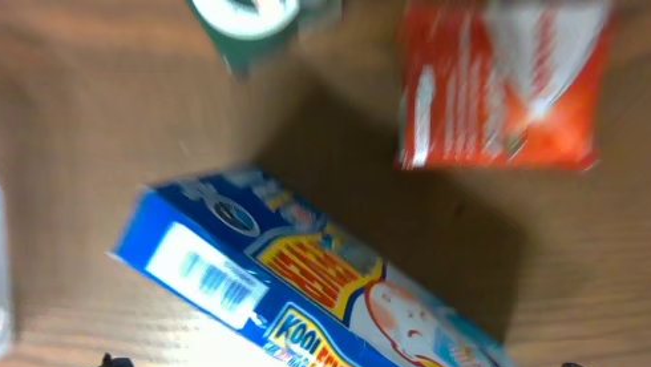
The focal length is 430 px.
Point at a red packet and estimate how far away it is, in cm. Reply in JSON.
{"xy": [505, 59], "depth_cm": 17.9}
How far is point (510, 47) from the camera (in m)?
0.179
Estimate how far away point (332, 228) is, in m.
0.215
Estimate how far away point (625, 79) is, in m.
0.212
